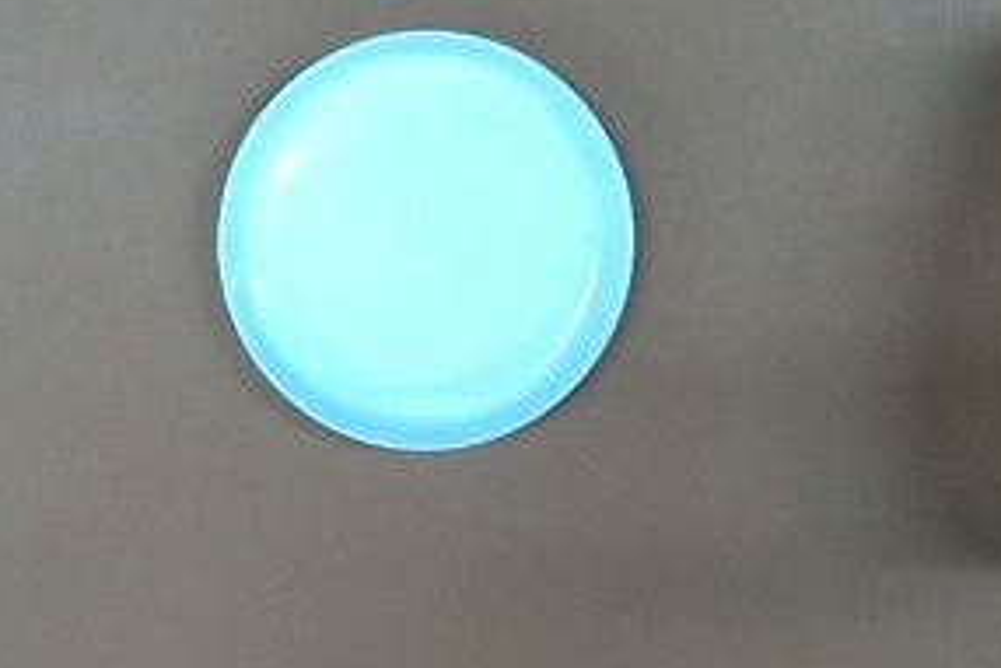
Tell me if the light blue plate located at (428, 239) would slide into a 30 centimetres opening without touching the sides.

yes

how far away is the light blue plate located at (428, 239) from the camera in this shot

613 millimetres

